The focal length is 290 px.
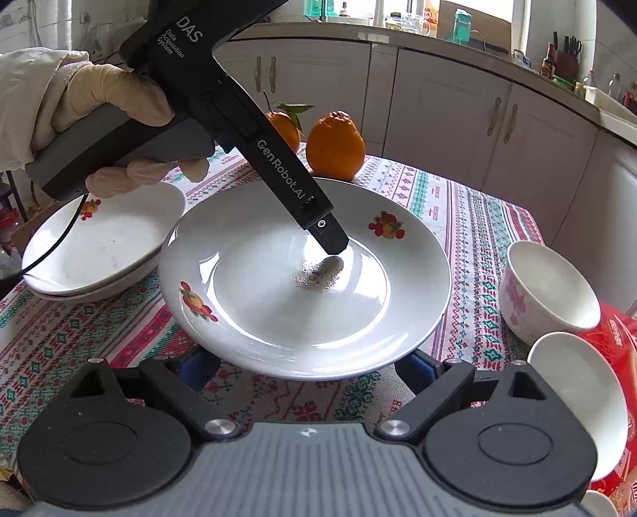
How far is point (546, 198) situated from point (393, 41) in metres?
0.75

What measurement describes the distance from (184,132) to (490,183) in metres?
1.04

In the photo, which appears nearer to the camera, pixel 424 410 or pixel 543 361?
pixel 424 410

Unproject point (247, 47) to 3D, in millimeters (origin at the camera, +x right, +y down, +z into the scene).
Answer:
(-221, -825, 838)

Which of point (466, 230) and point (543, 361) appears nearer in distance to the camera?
point (543, 361)

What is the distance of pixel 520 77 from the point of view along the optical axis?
1.872 feet

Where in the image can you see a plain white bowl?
[577,398]

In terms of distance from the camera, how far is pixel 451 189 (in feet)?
1.36

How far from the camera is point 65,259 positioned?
0.748 feet

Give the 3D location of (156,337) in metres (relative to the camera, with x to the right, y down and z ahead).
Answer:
(-0.109, 0.046, 0.190)

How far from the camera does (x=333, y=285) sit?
0.17 meters

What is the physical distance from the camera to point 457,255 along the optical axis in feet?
0.94

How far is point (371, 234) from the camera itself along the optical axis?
203 millimetres

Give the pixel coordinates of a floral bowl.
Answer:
(546, 298)

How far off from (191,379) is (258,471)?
0.07m

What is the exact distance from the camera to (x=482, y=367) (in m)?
0.19

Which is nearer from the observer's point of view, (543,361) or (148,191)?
(543,361)

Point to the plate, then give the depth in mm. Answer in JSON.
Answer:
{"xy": [259, 278], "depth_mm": 170}

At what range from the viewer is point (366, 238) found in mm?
203

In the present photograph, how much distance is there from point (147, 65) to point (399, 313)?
18.5 centimetres
